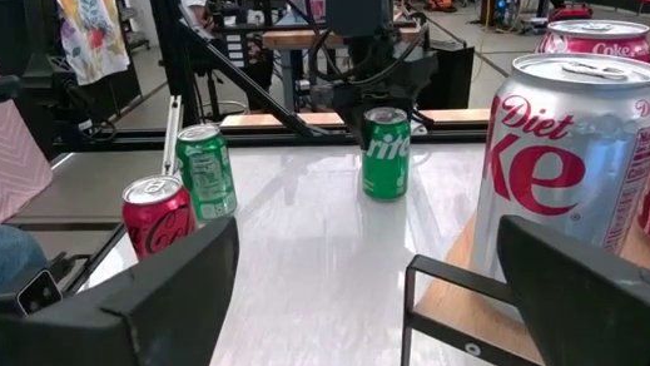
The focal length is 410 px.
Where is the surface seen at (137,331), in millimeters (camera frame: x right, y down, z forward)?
(-29, 23, 63)

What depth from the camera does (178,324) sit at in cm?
7.6

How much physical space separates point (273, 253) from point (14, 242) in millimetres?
297

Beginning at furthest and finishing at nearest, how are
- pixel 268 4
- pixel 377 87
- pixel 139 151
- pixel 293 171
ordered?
pixel 268 4 > pixel 139 151 > pixel 293 171 > pixel 377 87

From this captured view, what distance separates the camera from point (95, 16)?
3592 millimetres

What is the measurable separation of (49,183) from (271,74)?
1.89m

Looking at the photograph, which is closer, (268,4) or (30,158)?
(268,4)

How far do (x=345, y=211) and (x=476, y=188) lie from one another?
213 mm

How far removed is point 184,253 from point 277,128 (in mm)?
799

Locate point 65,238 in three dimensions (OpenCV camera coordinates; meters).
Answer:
(-1.497, 0.321, 2.364)

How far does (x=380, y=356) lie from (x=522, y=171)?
271 millimetres

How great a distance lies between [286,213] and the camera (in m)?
0.60

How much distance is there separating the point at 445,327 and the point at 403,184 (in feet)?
1.33

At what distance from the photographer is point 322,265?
0.50m

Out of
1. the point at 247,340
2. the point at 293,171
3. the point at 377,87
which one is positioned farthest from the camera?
the point at 293,171

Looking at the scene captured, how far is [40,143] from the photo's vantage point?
309.1 cm

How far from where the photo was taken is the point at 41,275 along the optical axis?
0.42 m

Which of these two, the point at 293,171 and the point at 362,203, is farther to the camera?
the point at 293,171

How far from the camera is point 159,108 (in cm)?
394.7

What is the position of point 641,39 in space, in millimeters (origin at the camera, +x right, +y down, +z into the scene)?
(186, -84, 229)

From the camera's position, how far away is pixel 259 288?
46.5 centimetres

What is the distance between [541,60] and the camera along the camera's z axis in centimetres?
17.3
